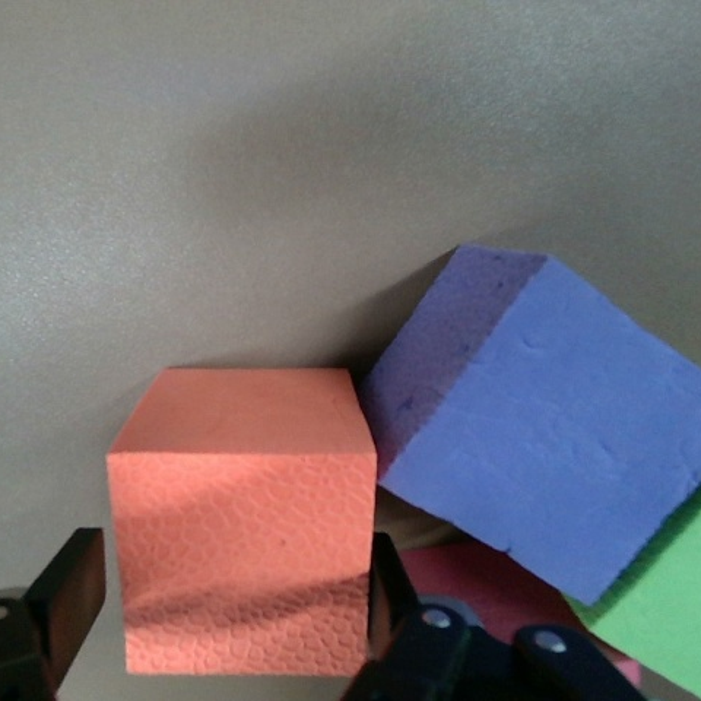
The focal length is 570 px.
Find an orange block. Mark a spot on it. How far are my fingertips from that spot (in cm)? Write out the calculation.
Where the fingertips would meet: at (232, 570), depth ≈ 16.4 cm
Orange block: at (241, 519), depth ≈ 12.6 cm
Ahead = object depth − fingertip depth = 12.6 − 16.4 = -3.8 cm
Right of the fingertips ≈ 0.5 cm
Down from the fingertips ≈ -2.6 cm
Straight-line distance = √(ahead² + right² + down²) = √((-3.8)² + 0.5² + (-2.6)²) = 4.6 cm
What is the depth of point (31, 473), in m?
0.191
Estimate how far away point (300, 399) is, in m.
0.153
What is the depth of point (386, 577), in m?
0.130
